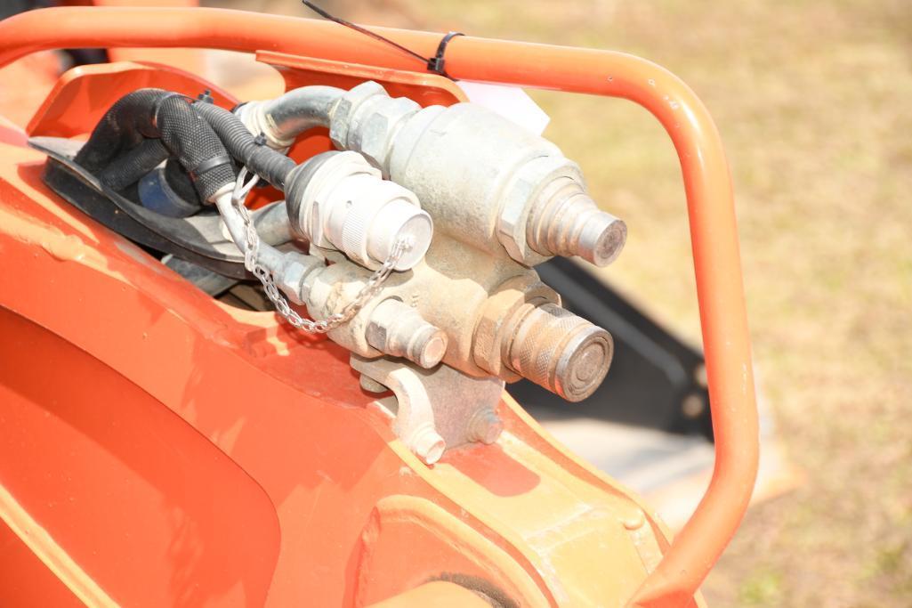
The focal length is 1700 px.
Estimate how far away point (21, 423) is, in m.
1.375
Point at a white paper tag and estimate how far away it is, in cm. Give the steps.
Pixel: (507, 104)
Edges: (457, 80), (547, 123)
Apparent size = sqrt((547 - 457)^2 + (123 - 80)^2) = 100 px
Actual size ≈ 7.2 cm
Distance from the camera = focal length * actual size / apparent size = 1700 * 7.2 / 100 = 122.4 cm
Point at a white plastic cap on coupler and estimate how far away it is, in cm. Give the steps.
Pixel: (357, 210)
Edges: (289, 177), (428, 247)
Apparent size = sqrt((428 - 289)^2 + (247 - 177)^2) = 156 px
Actual size ≈ 10.3 cm
Distance from the camera = focal length * actual size / apparent size = 1700 * 10.3 / 156 = 112.2 cm
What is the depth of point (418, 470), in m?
1.158
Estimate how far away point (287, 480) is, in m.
1.213
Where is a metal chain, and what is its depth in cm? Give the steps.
Pixel: (276, 291)
Edges: (231, 204), (363, 306)
Apparent size = sqrt((363 - 231)^2 + (306 - 204)^2) = 167 px
Actual size ≈ 11.5 cm
Distance from the camera = focal length * actual size / apparent size = 1700 * 11.5 / 167 = 117.1 cm
